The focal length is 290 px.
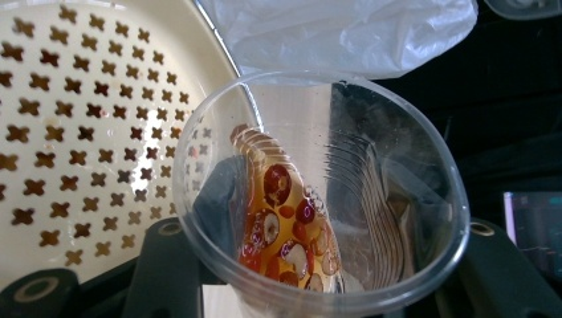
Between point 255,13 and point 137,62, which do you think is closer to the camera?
point 137,62

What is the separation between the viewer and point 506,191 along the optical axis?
5.499 feet

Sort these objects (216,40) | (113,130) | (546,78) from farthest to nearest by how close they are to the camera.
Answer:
(546,78)
(216,40)
(113,130)

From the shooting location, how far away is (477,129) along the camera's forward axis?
4.894ft

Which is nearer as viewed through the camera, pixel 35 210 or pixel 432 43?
pixel 35 210

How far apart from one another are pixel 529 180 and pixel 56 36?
6.921 feet

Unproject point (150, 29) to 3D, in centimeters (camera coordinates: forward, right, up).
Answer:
(15.3, -6.9, 6.9)

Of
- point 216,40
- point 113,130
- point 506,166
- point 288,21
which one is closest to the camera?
point 113,130

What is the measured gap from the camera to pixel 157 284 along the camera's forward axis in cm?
5.5

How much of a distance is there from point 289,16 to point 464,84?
1.473m

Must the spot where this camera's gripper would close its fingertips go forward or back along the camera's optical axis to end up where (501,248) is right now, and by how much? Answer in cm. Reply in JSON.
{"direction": "back", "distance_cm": 4.9}

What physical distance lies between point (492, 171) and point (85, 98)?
6.668 feet

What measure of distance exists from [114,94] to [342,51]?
14.9 cm

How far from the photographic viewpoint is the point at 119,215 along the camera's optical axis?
13.6 cm

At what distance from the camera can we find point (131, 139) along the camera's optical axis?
143mm

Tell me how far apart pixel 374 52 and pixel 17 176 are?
0.208 metres

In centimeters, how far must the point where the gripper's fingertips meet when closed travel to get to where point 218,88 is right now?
9.7

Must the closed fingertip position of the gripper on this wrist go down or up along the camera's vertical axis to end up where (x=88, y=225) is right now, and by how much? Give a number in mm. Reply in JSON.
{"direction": "down", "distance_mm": 23}

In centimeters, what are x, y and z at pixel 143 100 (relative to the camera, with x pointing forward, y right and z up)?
(14.9, -7.1, 3.0)

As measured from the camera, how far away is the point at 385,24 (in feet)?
0.608

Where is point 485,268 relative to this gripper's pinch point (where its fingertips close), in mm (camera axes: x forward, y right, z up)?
(-55, 33, -16)

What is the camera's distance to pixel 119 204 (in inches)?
5.35

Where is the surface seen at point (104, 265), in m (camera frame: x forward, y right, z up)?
(0.129, -0.080, -0.048)

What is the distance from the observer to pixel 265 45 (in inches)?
8.25

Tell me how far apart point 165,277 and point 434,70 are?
1.616m

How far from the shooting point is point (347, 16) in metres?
0.173
